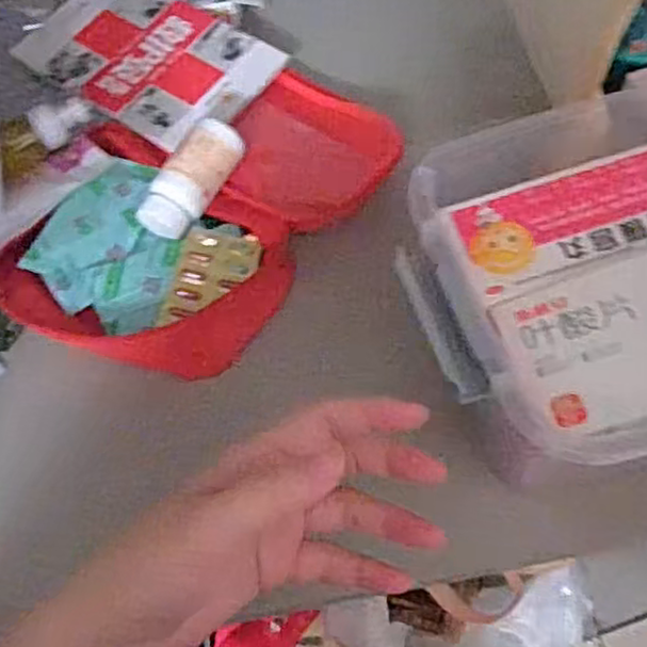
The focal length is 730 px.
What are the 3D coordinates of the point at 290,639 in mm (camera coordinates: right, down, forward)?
(-51, 475, 1152)

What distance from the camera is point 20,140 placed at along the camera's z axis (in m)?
0.59

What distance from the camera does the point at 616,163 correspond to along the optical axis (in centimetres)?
44.0

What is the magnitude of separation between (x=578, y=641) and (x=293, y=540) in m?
1.17

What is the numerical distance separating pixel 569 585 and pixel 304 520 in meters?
1.11

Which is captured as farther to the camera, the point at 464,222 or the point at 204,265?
the point at 204,265

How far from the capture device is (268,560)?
34.5cm

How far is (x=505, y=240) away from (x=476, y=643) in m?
1.11

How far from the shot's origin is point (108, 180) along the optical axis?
0.57 m

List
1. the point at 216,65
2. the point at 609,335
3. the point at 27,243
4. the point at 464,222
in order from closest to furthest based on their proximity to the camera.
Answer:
the point at 609,335, the point at 464,222, the point at 27,243, the point at 216,65

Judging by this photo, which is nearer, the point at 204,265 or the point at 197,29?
the point at 204,265

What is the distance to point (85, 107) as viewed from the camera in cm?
59.2

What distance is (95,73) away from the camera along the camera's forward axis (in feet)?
2.03

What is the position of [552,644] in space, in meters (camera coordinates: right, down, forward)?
(0.401, 0.556, 1.335)

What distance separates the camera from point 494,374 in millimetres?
365

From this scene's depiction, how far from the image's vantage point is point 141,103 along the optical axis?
1.989 ft

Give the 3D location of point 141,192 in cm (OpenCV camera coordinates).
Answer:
(-14.6, -10.6, 57.1)

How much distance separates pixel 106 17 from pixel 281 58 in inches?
6.68

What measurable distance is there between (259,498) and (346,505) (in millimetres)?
67

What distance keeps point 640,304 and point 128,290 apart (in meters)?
0.34

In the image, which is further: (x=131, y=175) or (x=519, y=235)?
(x=131, y=175)

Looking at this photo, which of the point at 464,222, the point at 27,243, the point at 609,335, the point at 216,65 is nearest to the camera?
the point at 609,335

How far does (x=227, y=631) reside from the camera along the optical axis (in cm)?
115.1
